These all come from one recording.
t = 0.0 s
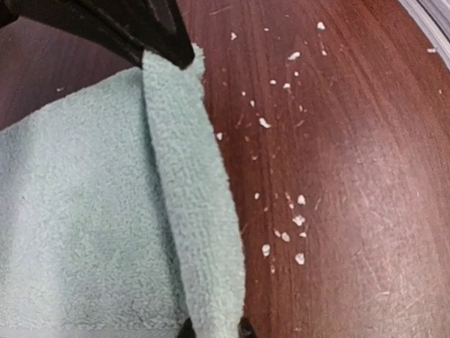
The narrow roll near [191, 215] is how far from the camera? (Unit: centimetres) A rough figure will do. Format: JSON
{"answer_cm": 8}
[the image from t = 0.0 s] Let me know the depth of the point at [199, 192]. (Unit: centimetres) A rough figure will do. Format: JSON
{"answer_cm": 8}
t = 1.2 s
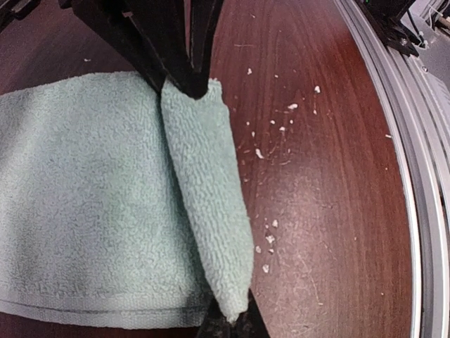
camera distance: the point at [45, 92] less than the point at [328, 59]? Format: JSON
{"answer": true}
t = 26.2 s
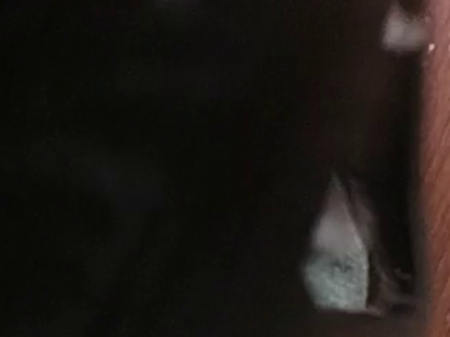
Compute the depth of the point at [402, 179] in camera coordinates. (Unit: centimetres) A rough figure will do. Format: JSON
{"answer_cm": 12}
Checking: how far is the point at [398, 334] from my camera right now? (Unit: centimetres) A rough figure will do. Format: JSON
{"answer_cm": 10}
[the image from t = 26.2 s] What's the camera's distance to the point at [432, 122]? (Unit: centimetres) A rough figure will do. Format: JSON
{"answer_cm": 12}
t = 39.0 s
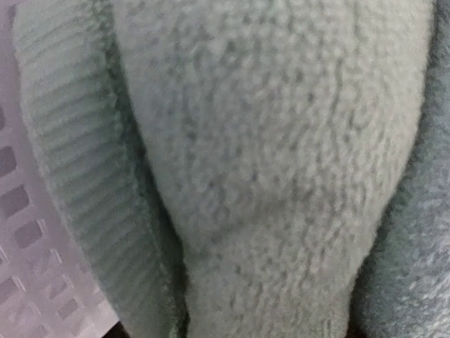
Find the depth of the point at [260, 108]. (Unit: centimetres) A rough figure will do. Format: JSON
{"answer_cm": 4}
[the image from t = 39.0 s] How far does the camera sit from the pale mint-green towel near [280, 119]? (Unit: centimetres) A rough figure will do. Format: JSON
{"answer_cm": 4}
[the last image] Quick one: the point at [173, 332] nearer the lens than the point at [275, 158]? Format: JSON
{"answer": false}
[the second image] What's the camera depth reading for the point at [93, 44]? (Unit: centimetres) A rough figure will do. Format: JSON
{"answer_cm": 15}
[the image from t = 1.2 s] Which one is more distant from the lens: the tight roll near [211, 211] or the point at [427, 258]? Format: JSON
{"answer": "point at [427, 258]"}
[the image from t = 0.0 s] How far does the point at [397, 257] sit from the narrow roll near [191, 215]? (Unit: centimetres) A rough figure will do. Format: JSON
{"answer_cm": 8}
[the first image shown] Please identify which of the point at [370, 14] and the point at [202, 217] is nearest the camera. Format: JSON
{"answer": "point at [202, 217]"}
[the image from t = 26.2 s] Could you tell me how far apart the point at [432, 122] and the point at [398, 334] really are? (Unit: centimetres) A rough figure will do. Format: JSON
{"answer_cm": 6}
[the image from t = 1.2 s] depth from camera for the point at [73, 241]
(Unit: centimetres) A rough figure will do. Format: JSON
{"answer_cm": 9}
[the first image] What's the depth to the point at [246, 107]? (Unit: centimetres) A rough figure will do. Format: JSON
{"answer_cm": 14}
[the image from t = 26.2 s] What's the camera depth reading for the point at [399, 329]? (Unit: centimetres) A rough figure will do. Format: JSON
{"answer_cm": 10}
